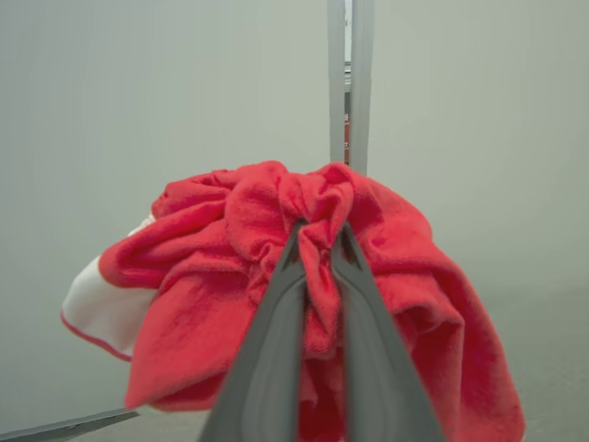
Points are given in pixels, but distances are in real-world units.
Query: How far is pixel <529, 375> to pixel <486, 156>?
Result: about 45.9 centimetres
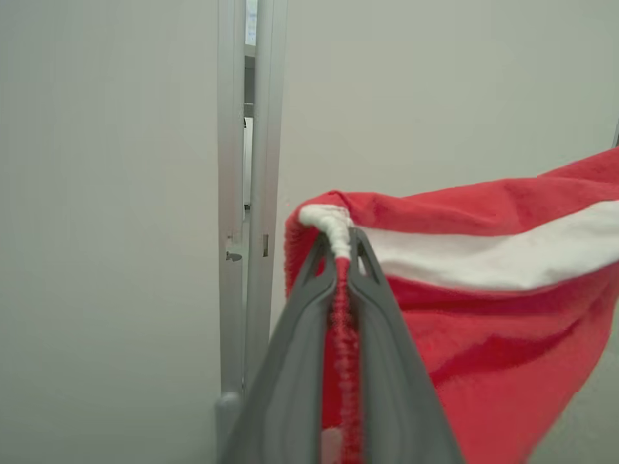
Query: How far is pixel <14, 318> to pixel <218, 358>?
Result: about 24.9 centimetres
